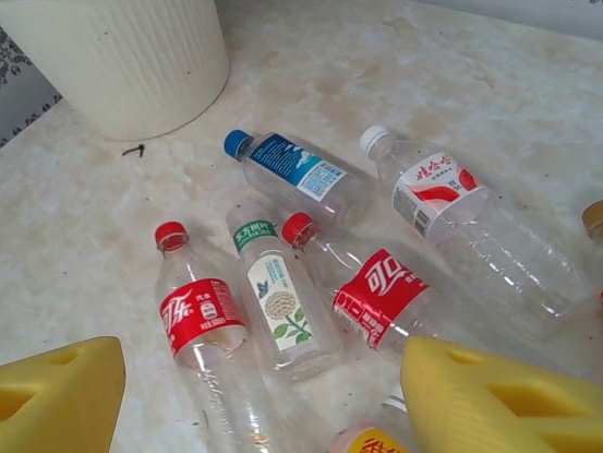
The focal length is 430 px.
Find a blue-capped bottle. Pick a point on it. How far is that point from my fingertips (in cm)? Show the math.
Where the fingertips would meet: pixel (263, 357), depth: about 9.3 cm
Blue-capped bottle: pixel (280, 169), depth: about 40.8 cm
Ahead = object depth - fingertip depth = 40.8 - 9.3 = 31.5 cm
Right of the fingertips: about 1.8 cm
Down from the fingertips: about -6.0 cm
Total distance = sqrt(ahead^2 + right^2 + down^2) = sqrt(31.5^2 + 1.8^2 + (-6.0)^2) = 32.1 cm
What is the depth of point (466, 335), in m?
0.34
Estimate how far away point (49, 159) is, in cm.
57.1
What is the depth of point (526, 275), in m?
0.33
